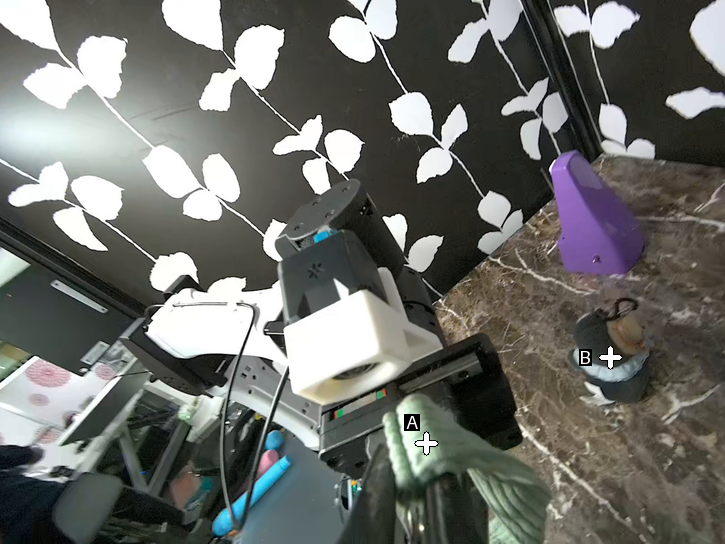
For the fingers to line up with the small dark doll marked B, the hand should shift 24 cm to the right.
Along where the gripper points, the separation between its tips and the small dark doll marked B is 22 cm.
